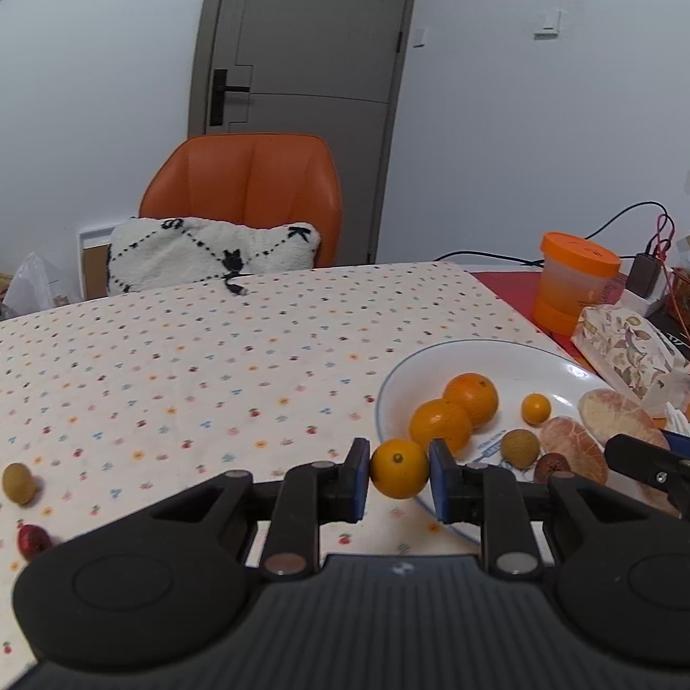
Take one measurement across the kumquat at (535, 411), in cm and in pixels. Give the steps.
Actual span ≈ 2.4 cm
Opposite edges: (533, 425), (539, 393)
Apparent span = sqrt((539 - 533)^2 + (425 - 393)^2) = 33 px
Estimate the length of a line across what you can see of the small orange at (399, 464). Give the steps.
Actual span ≈ 2.3 cm
Opposite edges: (399, 438), (399, 499)
Apparent span = 499 - 438 = 61 px
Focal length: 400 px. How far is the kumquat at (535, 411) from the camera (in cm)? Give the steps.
Depth = focal length * actual span / apparent span = 400 * 2.4 / 33 = 29.1 cm
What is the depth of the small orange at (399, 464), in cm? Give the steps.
Depth = focal length * actual span / apparent span = 400 * 2.3 / 61 = 15.1 cm
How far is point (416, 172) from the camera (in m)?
1.464
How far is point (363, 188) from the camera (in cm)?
166.5
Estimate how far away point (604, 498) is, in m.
0.082
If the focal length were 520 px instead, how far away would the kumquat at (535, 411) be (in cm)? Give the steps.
Depth = focal length * actual span / apparent span = 520 * 2.4 / 33 = 37.8 cm
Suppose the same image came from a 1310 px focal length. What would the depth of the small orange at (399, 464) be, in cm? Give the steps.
Depth = focal length * actual span / apparent span = 1310 * 2.3 / 61 = 49.4 cm
